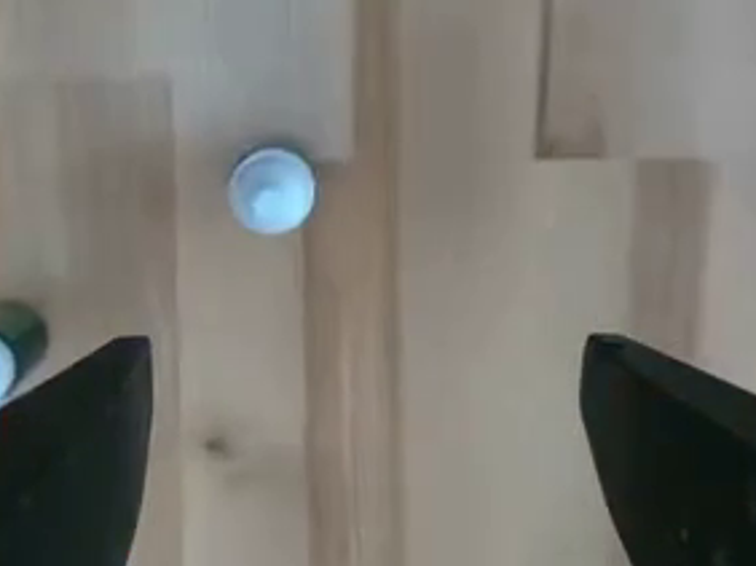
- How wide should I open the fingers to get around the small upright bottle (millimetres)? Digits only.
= 18
